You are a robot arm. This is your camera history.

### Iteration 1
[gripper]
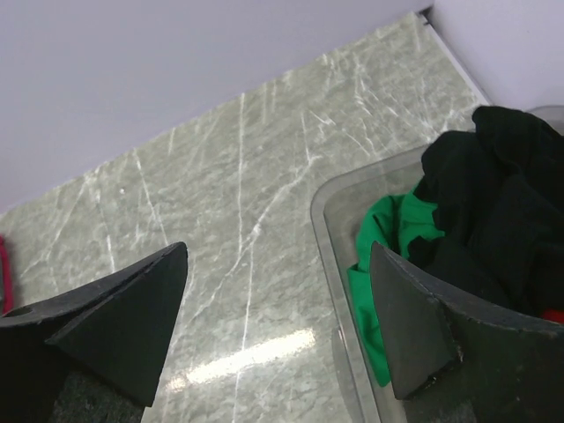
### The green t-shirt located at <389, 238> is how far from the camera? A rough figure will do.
38 cm

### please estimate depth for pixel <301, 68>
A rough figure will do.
62 cm

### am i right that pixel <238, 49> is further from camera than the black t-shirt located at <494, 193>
Yes

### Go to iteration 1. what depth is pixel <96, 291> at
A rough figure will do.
9 cm

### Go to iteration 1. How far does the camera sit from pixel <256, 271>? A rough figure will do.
50 cm


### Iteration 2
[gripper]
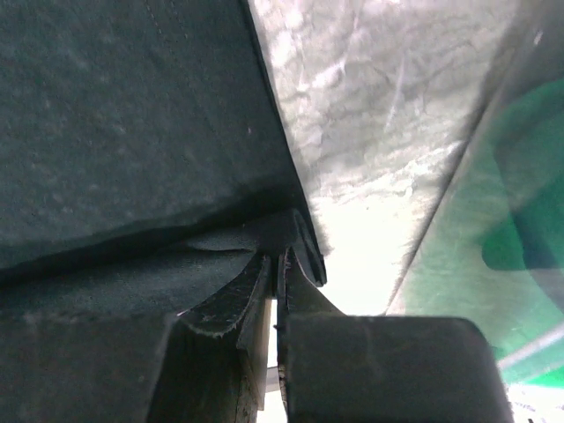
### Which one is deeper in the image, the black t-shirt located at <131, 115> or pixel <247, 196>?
Pixel <247, 196>

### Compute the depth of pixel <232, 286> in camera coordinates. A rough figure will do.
10 cm

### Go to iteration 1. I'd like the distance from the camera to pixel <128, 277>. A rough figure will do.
10 cm


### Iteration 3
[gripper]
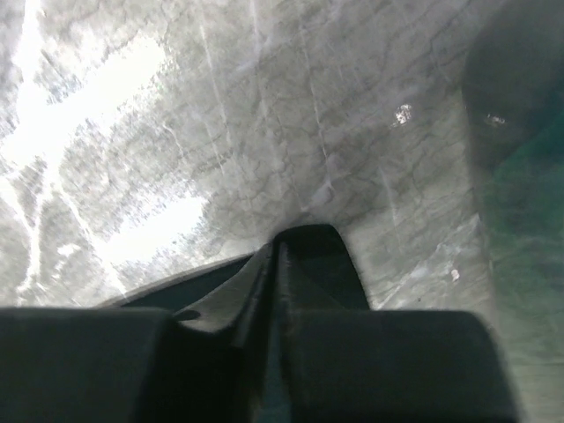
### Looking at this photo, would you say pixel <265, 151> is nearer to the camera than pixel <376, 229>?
Yes

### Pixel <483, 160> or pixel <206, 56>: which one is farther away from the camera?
Pixel <483, 160>


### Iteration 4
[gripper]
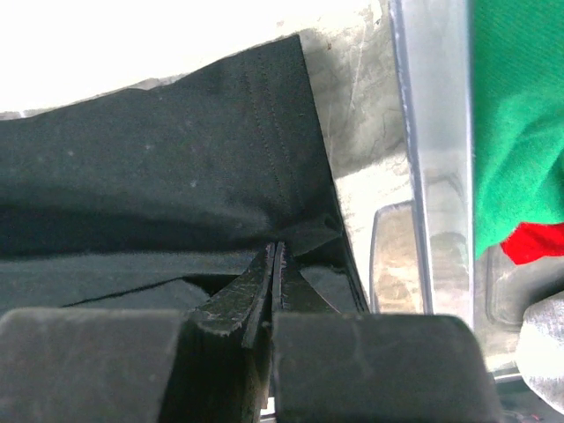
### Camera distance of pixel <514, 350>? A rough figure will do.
25 cm

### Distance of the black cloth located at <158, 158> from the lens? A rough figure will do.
17 cm

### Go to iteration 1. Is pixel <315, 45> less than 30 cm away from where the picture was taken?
No

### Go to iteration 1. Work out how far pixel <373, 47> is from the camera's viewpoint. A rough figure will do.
58 cm

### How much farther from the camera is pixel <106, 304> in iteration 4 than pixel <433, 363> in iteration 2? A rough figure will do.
19 cm

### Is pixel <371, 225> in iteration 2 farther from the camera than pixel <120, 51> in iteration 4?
Yes

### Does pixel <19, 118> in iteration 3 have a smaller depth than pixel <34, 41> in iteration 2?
No

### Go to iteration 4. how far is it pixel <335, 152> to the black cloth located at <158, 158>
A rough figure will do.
8 cm

